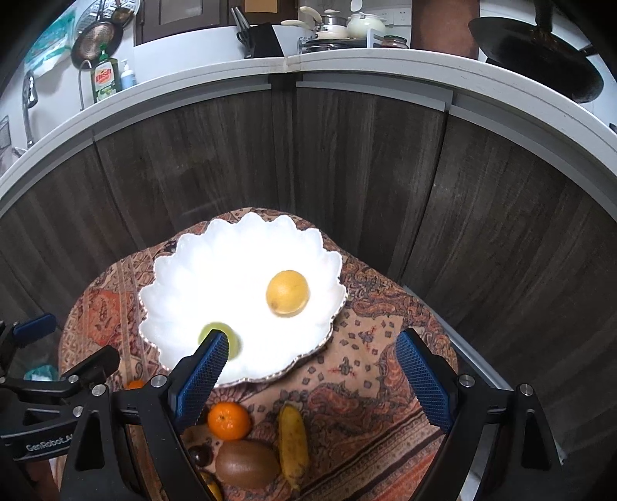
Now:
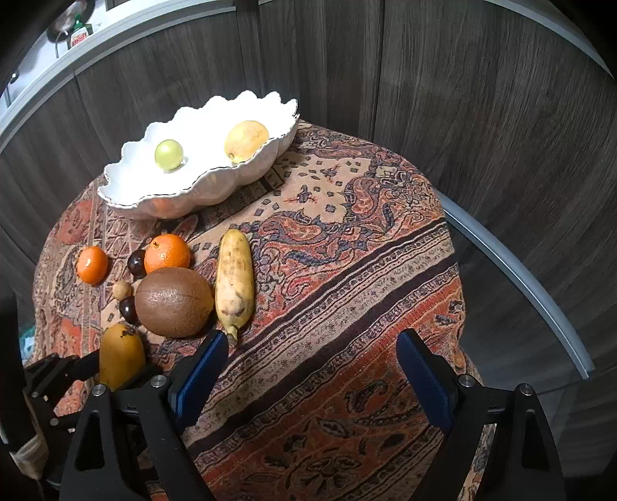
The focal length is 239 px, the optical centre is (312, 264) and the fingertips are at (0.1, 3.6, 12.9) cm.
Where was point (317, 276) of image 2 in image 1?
[354, 444]
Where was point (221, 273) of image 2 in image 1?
[286, 449]
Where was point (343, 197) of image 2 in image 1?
[377, 369]
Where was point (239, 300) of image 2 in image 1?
[301, 469]
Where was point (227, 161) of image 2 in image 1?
[269, 311]
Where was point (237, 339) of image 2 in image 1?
[299, 490]
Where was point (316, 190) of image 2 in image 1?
[356, 364]
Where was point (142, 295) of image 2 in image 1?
[223, 464]
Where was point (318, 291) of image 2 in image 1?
[355, 455]
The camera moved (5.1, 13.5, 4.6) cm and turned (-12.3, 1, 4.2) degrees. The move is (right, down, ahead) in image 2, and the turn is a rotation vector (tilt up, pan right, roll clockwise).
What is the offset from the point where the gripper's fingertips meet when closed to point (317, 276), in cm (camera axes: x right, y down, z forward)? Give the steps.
Same point in image 1: (354, 444)
Lens distortion: too large to triangulate
Depth by eye ≈ 19.4 cm
Right of the camera = (x − centre x) × depth ÷ focal length = (317 − 312) × 19.4 ÷ 239 = 0.4 cm
Down from the camera = (y − centre y) × depth ÷ focal length = (276 − 264) × 19.4 ÷ 239 = 1.0 cm
From the fingertips = (right, down, depth) − fingertips = (0.4, 1.0, 19.4) − (0.1, 3.6, 12.9) = (0.3, -2.6, 6.5) cm
Between the fingers? no
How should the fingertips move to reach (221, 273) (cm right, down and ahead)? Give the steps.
Same point in image 1: (286, 449)
Lens distortion: too large to triangulate
Depth by eye ≈ 17.2 cm
Right of the camera ≈ -6.9 cm
Down from the camera ≈ 0.7 cm
From the fingertips = (right, down, depth) − fingertips = (-6.9, 0.7, 17.2) − (0.1, 3.6, 12.9) = (-7.0, -2.9, 4.3) cm
Between the fingers? no
